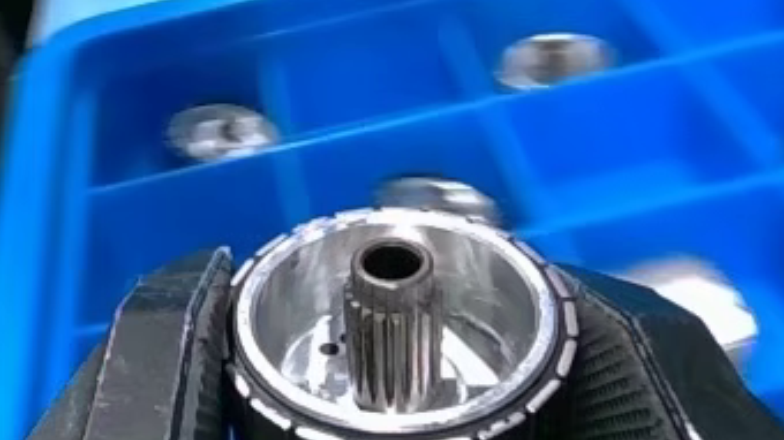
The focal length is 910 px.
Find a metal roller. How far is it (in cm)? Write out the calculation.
Position in the image: (397, 383)
Endpoints: (231, 395), (556, 395)
Apparent size = 556 − 231 = 325 px
Physical size ≈ 2.8 cm
Distance = focal length × physical size ÷ apparent size = 910 × 2.8 ÷ 325 = 7.8 cm
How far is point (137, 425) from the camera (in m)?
0.07
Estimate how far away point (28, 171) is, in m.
0.22
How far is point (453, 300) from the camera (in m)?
0.09
